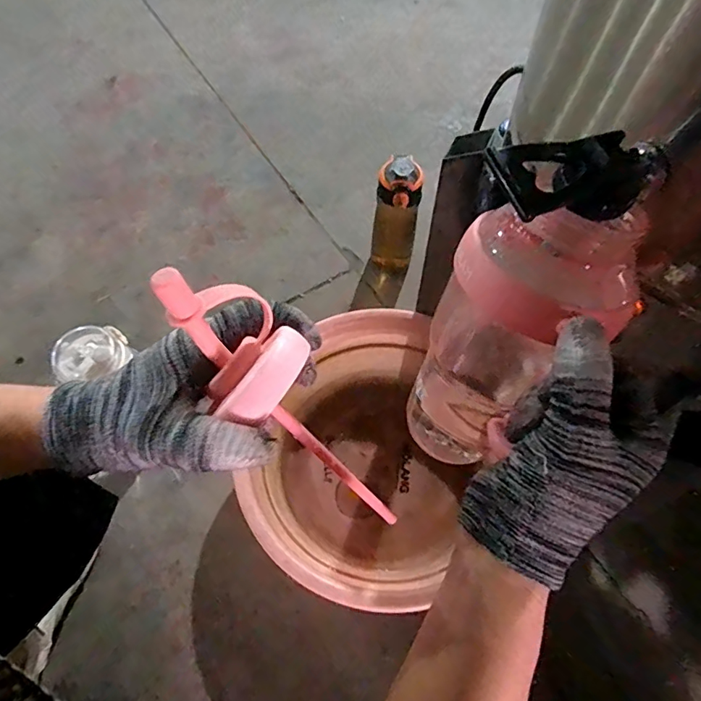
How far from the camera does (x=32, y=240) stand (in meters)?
0.871

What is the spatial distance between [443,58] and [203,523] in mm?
1134

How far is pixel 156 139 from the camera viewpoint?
1.009 m

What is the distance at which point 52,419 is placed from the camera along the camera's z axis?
0.240m

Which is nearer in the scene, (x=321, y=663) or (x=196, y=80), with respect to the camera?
(x=321, y=663)

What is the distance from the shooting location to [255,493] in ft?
1.848

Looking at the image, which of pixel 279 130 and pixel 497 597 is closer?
pixel 497 597

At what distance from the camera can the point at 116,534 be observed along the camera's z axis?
63.8 centimetres

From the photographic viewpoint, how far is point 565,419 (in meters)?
0.207

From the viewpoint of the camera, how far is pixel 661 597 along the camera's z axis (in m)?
0.596

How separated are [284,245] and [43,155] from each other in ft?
1.917

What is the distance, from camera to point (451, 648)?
22.7 centimetres

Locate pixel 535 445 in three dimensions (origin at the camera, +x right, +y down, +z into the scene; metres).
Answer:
(0.084, 0.043, 0.216)

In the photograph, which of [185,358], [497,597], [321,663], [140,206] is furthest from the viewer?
[140,206]

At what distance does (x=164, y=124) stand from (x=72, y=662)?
0.977m

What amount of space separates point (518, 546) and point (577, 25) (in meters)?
0.324

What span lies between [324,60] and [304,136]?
279 mm

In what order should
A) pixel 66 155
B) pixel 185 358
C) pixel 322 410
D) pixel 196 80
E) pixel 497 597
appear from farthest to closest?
pixel 196 80 → pixel 66 155 → pixel 322 410 → pixel 185 358 → pixel 497 597

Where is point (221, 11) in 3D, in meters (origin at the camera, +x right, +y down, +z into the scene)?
(-0.343, -0.904, 1.277)

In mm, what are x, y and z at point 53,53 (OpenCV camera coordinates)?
(-723, -725, 1166)

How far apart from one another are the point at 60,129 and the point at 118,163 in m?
0.208

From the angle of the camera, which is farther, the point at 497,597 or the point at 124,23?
the point at 124,23

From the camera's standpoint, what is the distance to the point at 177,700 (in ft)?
1.827
